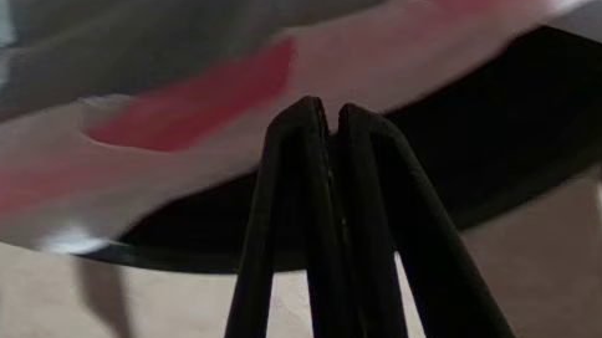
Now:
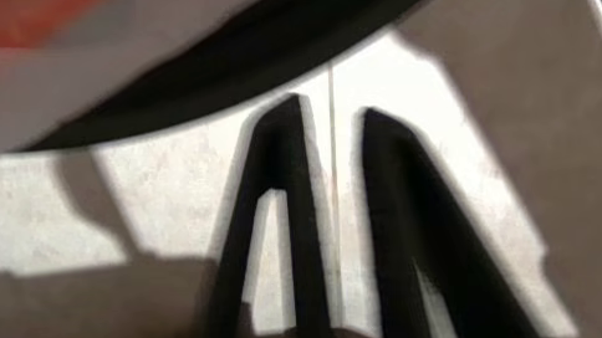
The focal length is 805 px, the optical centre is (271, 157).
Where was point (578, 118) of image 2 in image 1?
[570, 306]
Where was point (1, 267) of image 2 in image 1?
out of view
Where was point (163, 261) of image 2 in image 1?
out of view
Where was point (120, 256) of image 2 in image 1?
out of view
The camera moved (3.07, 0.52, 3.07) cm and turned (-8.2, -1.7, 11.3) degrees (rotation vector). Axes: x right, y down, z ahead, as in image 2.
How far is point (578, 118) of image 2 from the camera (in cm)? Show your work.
Match in image 1: (570, 306)
Lens distortion: small
Without the rotation = (570, 306) rotated by (8.2, 1.7, -11.3) degrees = (606, 127)
Disparity in x = 606 − 578 = 28 px
Pixels from centre = 606 − 271 = 335 px
Depth = (focal length × move right − pixels from centre × move ahead) ÷ disparity = (805 × 3.07 − 335 × 3.07) ÷ 28 = (2471.35 − 1028.45) ÷ 28 = 1442.9 ÷ 28 = 51.5 cm
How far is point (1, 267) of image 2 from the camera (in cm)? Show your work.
Match in image 1: out of view, so can't triangulate
Estimated depth ≈ 55.9 cm
